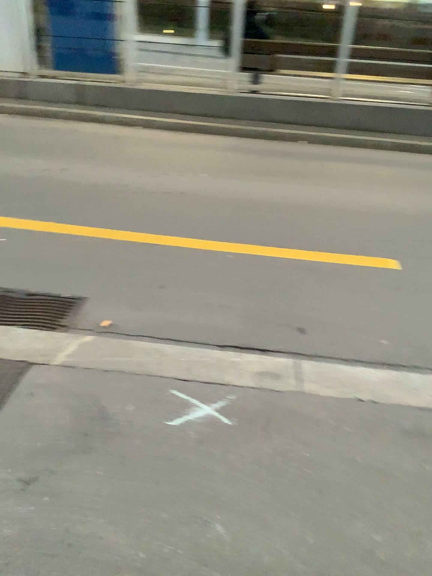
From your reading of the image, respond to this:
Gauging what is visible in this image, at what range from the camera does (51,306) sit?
266 centimetres

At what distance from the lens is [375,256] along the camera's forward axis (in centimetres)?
345

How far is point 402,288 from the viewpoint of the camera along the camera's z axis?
3096mm

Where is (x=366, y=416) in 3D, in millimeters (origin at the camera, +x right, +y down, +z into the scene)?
(618, 549, 1945)

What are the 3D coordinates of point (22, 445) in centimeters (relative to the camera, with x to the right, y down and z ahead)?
(-68, 58, 167)

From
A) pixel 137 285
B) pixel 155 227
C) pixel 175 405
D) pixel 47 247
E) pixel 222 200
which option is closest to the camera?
pixel 175 405

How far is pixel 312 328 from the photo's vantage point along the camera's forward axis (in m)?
2.64

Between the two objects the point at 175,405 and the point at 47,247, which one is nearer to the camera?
the point at 175,405

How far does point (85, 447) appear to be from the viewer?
168 centimetres

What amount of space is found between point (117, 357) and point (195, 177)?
2.94 m

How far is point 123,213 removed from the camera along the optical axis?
383cm

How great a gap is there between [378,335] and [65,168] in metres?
3.46

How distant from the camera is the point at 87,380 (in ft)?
6.61

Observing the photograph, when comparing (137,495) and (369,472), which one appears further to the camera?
(369,472)

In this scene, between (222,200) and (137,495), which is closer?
(137,495)

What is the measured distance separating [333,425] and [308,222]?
2340mm

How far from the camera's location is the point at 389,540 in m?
1.46

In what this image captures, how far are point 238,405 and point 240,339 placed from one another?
0.59 metres

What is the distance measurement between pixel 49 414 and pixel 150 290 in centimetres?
118

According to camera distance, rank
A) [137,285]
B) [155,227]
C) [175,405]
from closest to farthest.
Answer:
[175,405]
[137,285]
[155,227]

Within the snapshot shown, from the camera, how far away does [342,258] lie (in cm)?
340

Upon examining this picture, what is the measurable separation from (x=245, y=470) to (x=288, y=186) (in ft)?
11.4

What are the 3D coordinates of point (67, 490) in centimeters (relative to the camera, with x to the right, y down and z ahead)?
(-47, 67, 153)
